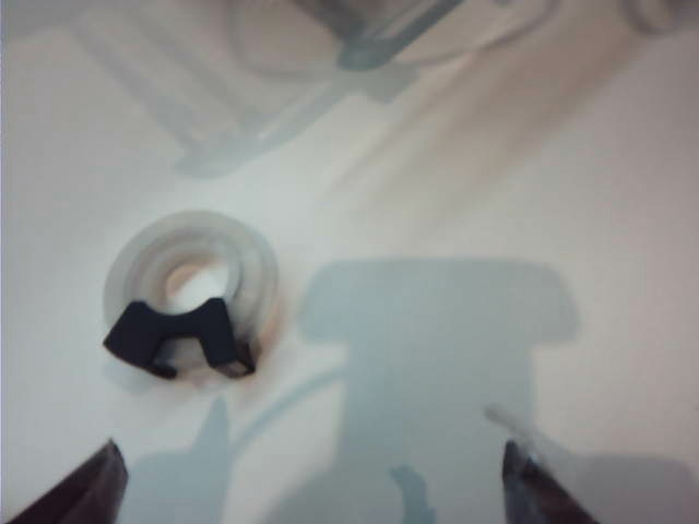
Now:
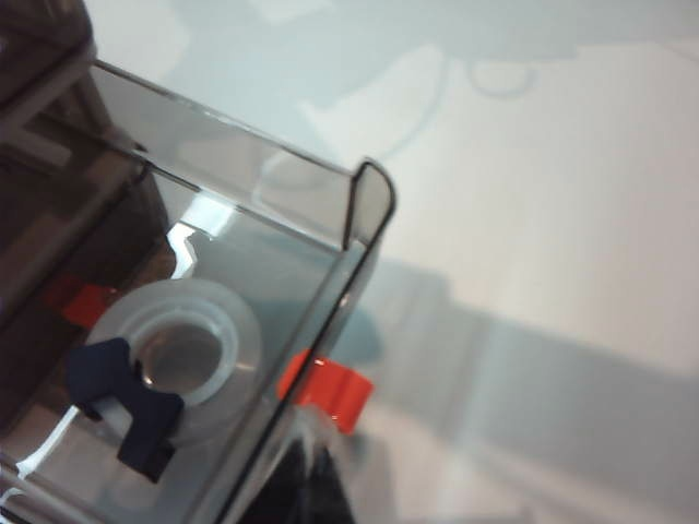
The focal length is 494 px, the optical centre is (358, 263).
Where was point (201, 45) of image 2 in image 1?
out of view
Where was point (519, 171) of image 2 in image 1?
out of view
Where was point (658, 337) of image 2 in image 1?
out of view
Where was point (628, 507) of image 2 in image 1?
out of view
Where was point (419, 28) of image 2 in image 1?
out of view
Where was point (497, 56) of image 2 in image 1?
out of view
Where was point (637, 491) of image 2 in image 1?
out of view
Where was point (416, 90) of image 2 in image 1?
out of view
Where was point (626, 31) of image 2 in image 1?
out of view
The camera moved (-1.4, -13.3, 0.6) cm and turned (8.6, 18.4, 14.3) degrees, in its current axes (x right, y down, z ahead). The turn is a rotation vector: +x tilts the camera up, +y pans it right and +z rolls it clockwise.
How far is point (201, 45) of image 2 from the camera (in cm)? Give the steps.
In image 1: out of view, so can't triangulate
Depth ~ 32.1 cm
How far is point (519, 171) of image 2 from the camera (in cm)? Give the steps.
In image 1: out of view, so can't triangulate
Depth ~ 29.0 cm
